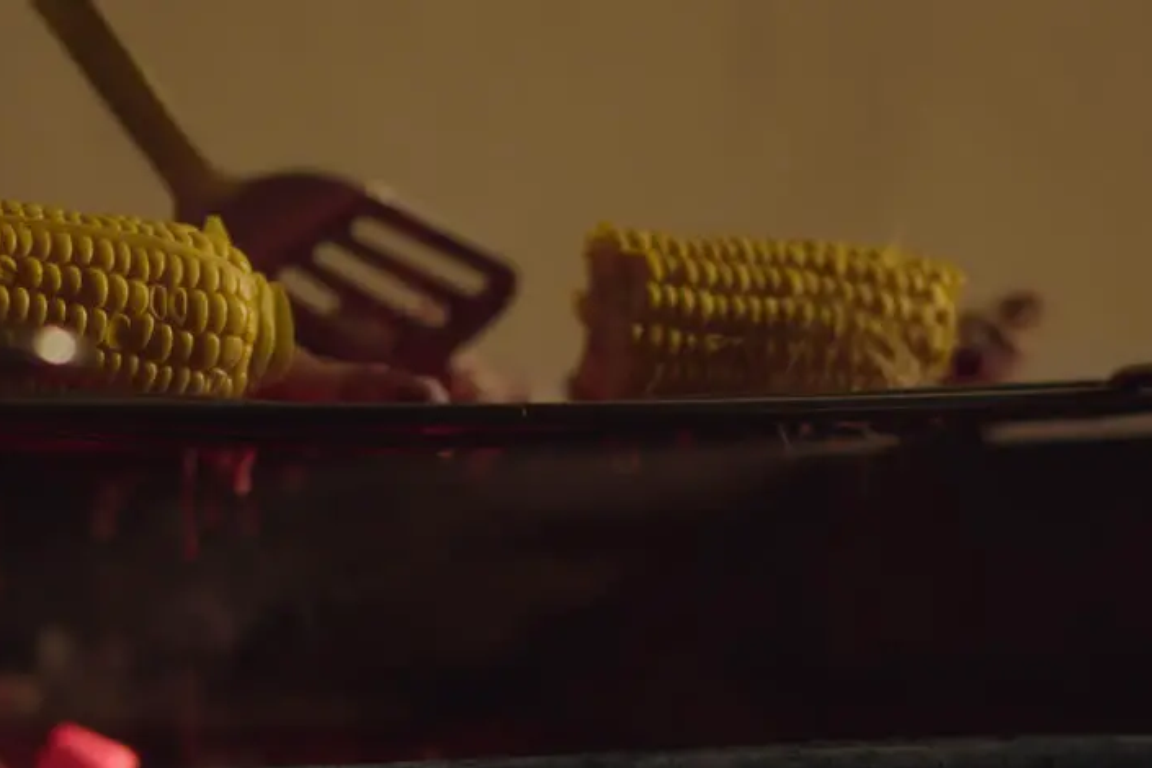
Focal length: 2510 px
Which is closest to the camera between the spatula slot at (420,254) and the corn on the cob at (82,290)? corn on the cob
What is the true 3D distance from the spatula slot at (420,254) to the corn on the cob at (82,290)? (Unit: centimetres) 32.0
